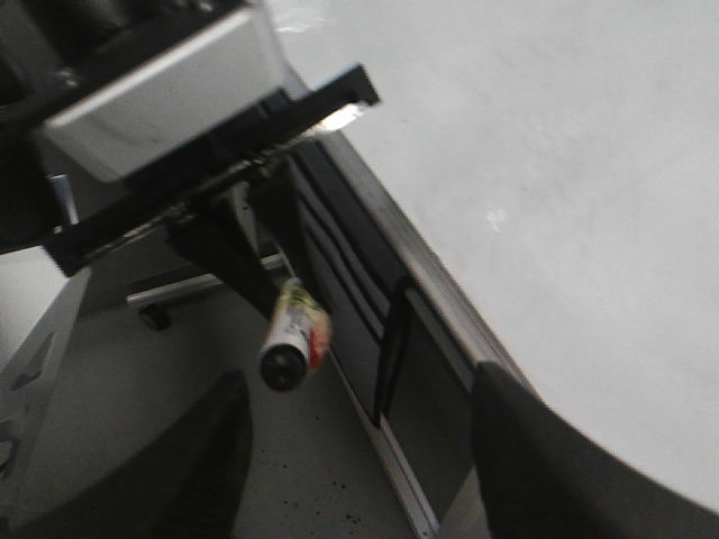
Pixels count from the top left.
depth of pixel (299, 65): 47.9 centimetres
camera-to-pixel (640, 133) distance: 28.4 centimetres
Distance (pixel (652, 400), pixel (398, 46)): 29.1 centimetres
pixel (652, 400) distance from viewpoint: 25.6 centimetres
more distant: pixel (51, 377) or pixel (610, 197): pixel (51, 377)
